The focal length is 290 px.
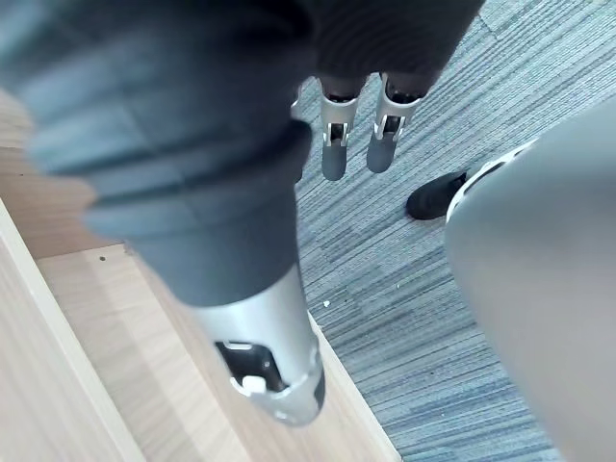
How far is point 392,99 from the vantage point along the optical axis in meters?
0.11

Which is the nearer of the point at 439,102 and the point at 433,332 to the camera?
the point at 439,102

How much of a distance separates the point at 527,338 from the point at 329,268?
55.0 cm

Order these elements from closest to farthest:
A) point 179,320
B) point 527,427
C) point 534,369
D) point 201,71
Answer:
point 201,71
point 534,369
point 527,427
point 179,320

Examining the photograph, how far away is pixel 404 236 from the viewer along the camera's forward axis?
0.59m

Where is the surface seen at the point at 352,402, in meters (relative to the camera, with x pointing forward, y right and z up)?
(0.657, 0.122, -0.362)

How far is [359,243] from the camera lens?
0.63 m

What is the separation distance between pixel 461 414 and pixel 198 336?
25.16 inches

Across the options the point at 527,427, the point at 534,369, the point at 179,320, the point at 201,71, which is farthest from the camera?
the point at 179,320

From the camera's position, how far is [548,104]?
0.47 metres

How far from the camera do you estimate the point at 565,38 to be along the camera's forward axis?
44.0 cm

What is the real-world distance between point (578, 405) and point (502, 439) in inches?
26.05

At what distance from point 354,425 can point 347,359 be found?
0.14 metres

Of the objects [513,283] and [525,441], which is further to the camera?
[525,441]

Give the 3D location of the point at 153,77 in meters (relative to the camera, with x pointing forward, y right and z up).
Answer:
(0.034, -0.017, 0.019)

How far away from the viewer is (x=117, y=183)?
0.04m

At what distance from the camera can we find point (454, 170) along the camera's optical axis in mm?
535

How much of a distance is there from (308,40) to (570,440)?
17.7cm

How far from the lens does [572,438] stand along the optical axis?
0.383 feet

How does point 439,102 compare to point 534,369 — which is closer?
point 534,369

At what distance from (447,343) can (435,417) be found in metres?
0.18

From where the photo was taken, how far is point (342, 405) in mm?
647

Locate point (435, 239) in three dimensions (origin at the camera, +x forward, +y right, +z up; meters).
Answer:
(0.570, 0.267, 0.006)
